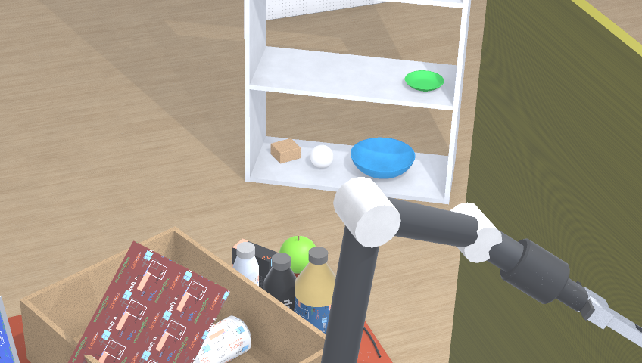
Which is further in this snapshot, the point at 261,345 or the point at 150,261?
the point at 261,345

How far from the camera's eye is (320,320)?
205.8 centimetres

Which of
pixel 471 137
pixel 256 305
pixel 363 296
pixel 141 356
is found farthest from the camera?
pixel 471 137

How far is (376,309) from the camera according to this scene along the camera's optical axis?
3286mm

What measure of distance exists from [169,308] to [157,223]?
1.631 m

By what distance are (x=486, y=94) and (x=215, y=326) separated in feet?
2.055

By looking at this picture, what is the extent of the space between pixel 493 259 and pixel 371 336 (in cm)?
42.8

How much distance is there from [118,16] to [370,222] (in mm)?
3260

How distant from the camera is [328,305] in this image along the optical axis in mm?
2047

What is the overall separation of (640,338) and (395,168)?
6.522ft

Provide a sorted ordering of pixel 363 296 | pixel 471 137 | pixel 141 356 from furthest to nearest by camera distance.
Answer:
pixel 471 137 → pixel 141 356 → pixel 363 296

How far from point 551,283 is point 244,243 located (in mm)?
568

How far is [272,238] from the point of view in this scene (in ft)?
11.568

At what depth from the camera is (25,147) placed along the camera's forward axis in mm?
3871

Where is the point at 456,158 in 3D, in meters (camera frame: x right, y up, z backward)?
(0.397, 0.068, -3.887)

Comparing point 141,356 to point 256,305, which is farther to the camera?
point 256,305

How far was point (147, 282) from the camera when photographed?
1954 millimetres

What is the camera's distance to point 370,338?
7.091 ft

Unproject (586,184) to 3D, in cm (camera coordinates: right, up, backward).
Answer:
(40.8, -0.4, -203.1)

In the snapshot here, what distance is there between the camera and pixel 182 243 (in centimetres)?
219.1

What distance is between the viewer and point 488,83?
7.466 feet

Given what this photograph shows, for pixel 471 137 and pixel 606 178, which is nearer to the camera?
pixel 606 178

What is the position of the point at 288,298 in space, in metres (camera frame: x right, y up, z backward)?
(-0.051, -0.186, -2.098)
